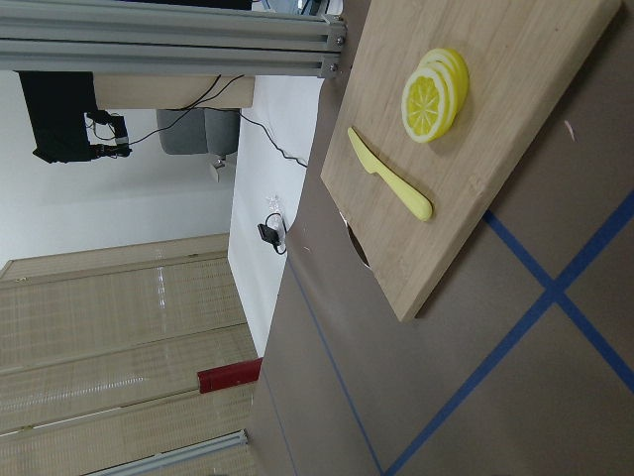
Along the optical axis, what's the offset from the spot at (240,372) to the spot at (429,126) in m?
-0.98 meters
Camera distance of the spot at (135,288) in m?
2.31 meters
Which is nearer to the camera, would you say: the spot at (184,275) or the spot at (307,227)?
the spot at (307,227)
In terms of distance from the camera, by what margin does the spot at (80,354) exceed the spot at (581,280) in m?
1.73 meters
